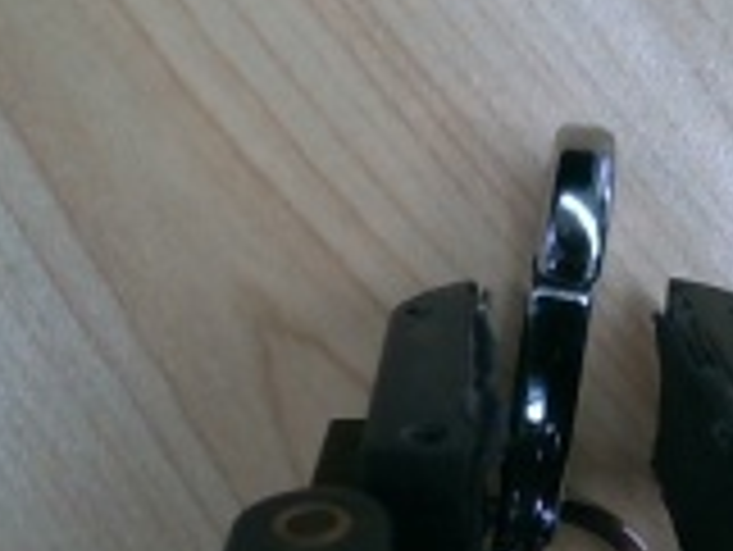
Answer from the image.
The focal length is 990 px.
(1) Please compute the straight-line distance between the spot at pixel 566,289 and the spot at pixel 275,79. Answer in metres.
Solution: My estimate is 0.046 meters.
(2) Where in the image do you see the metal clip, and how far from the camera (in metres)?
Solution: 553,380, 0.087 meters
(3) Distance from the spot at pixel 216,157 to the spot at pixel 453,125, in metres?
Solution: ~0.027 meters
